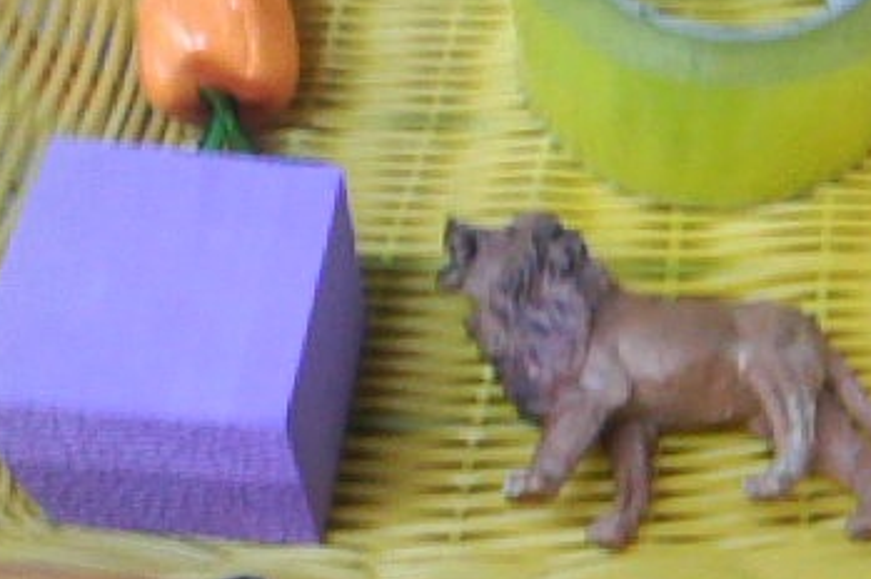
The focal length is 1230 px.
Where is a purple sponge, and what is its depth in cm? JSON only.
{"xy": [158, 380], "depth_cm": 22.7}
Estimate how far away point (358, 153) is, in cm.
33.3
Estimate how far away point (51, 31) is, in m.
0.313
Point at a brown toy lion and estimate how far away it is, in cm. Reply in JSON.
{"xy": [595, 360], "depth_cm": 26.3}
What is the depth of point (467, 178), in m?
0.329
